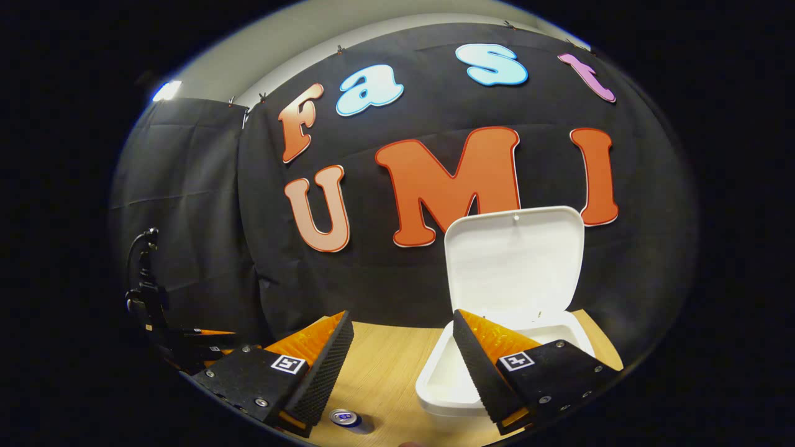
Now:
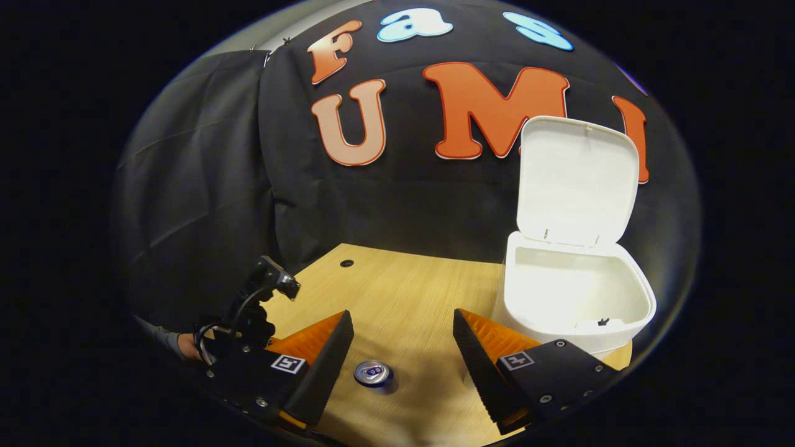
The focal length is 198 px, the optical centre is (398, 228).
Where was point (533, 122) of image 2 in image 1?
[458, 224]
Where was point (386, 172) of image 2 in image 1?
[354, 258]
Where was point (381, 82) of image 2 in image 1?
[340, 168]
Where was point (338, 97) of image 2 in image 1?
[305, 181]
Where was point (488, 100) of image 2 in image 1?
[436, 182]
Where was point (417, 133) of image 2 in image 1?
[376, 221]
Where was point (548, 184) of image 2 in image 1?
[477, 281]
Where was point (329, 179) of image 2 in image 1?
[306, 261]
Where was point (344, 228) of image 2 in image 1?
[324, 305]
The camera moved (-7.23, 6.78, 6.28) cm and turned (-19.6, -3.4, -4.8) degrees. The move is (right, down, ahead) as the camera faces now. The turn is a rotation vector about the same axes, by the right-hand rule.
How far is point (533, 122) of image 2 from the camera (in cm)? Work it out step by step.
In image 1: (458, 224)
Lens distortion: too large to triangulate
Depth: about 16.3 cm
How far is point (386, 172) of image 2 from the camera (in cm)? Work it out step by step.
In image 1: (354, 258)
Lens distortion: too large to triangulate
Depth: about 59.6 cm
